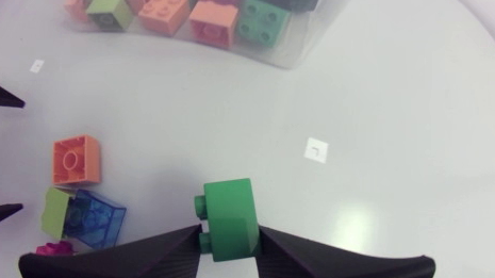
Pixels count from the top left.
Longest visible extent of the green brick at pixel (231, 215)? (Unit: centimeters) Answer: 3.3
What does the green brick at pixel (231, 215) measure across? (Unit: centimeters) Answer: 2.0
